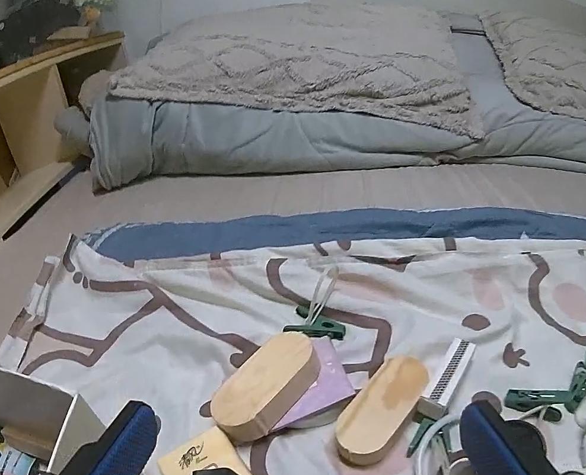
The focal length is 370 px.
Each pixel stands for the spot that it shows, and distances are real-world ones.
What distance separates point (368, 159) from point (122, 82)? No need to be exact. Roughly 18 inches
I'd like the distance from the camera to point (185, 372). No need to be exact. Roughly 11 inches
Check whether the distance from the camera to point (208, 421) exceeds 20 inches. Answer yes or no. No
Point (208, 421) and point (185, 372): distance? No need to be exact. Roughly 2 inches
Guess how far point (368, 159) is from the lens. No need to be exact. Roughly 23 inches
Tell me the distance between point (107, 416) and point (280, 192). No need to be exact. Roughly 16 inches
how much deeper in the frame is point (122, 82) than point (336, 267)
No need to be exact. Roughly 10 inches
